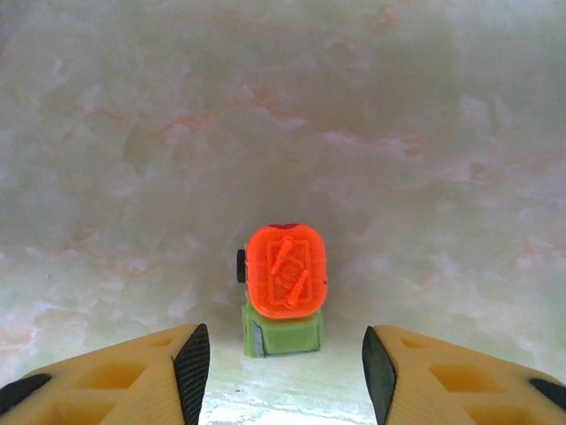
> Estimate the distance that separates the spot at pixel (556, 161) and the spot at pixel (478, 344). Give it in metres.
0.08 metres.
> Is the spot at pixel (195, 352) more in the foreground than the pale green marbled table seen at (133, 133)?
Yes.
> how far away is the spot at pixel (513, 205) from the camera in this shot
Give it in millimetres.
145 millimetres.
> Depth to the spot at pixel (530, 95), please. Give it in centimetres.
15 centimetres.
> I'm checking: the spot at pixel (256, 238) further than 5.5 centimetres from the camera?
Yes.
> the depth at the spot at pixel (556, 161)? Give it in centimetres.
15 centimetres.
